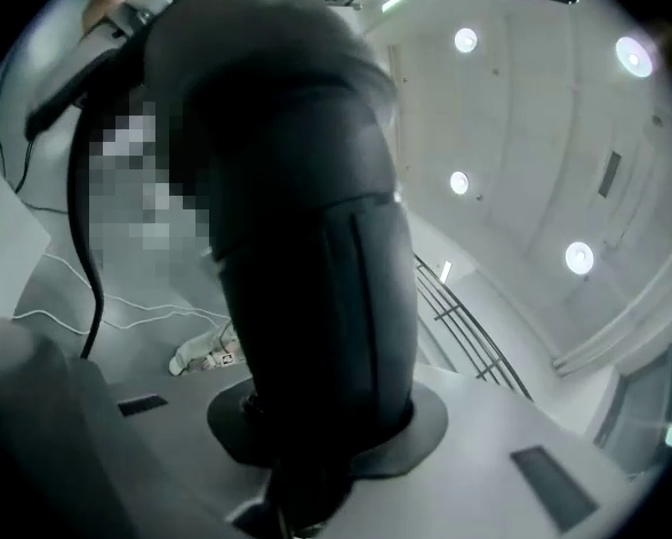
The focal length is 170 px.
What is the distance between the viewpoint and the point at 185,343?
40.52 inches

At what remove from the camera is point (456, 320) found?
2.893 meters

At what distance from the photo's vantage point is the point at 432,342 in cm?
258.0

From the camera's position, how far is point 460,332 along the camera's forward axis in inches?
107.79

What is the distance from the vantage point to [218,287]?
1.906m
